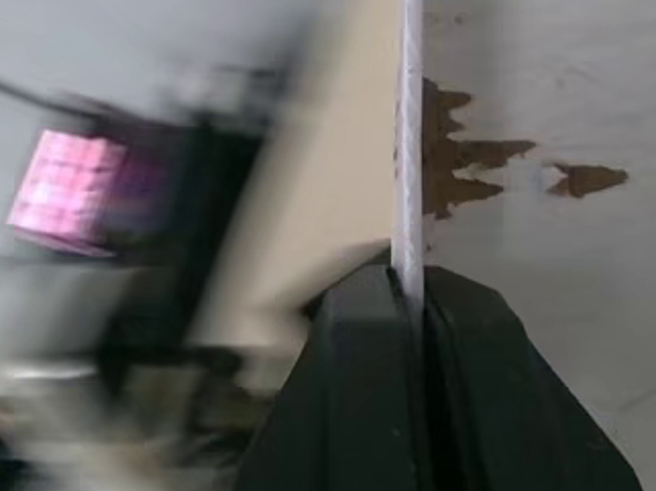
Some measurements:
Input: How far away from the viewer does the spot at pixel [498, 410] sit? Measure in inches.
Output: 2.7 in
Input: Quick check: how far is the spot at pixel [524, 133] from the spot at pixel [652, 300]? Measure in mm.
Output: 29 mm
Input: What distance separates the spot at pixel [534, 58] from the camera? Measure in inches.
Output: 4.6 in
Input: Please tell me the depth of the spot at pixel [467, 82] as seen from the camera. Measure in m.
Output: 0.117 m
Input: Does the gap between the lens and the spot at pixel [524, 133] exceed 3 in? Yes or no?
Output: yes
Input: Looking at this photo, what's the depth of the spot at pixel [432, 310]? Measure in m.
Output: 0.081 m
